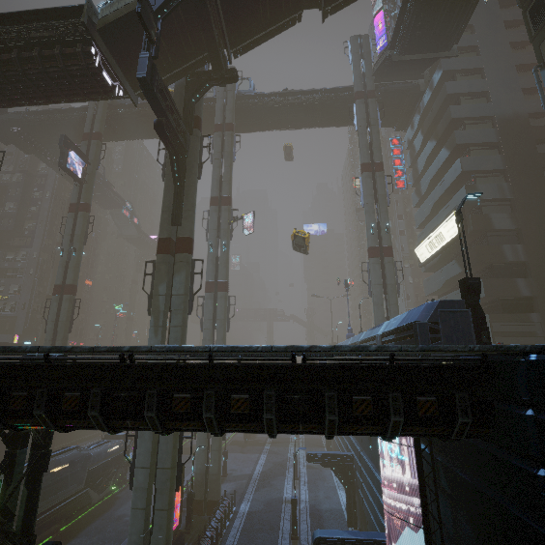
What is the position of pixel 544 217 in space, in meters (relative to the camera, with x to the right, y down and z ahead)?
(23.92, -4.78, 27.59)

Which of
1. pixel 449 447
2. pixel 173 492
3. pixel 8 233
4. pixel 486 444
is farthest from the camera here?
pixel 8 233

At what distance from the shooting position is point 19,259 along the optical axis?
53.9m

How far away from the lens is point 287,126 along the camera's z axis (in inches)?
1586

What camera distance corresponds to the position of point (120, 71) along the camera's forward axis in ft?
63.8

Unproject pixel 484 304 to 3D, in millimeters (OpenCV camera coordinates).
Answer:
(19391, 2981, 28486)

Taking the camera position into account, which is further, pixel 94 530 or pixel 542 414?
pixel 94 530

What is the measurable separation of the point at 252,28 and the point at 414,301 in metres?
46.4

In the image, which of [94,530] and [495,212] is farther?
[495,212]

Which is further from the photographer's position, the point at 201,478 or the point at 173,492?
the point at 201,478

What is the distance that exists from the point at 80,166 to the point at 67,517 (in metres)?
31.5

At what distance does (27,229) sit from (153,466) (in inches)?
2281

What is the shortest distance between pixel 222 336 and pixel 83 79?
20.8m

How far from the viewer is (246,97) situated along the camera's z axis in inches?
1450

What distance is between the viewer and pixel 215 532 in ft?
66.1

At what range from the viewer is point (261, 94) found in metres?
36.5

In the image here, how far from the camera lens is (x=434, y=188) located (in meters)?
37.3

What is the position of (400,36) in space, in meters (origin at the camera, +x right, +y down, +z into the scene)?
(10.90, -20.12, 26.83)

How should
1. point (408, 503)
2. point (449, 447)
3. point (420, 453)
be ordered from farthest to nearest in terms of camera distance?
point (408, 503) → point (420, 453) → point (449, 447)

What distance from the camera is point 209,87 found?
21.5 metres

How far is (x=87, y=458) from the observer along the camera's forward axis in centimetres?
2847

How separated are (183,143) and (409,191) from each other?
174 ft

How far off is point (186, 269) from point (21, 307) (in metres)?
49.8
